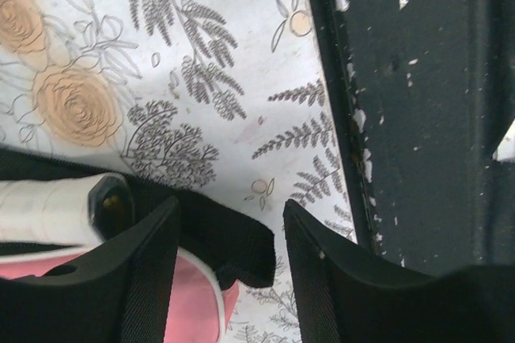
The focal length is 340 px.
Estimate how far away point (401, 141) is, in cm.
13.7
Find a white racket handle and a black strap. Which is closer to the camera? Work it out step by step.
White racket handle: pixel (30, 212), depth ~ 13.3 cm
Black strap: pixel (225, 236), depth ~ 15.9 cm
Compare the depths: 13.3 < 15.9
Closer to the camera: white racket handle
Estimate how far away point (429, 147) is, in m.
0.136
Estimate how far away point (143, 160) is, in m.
0.162
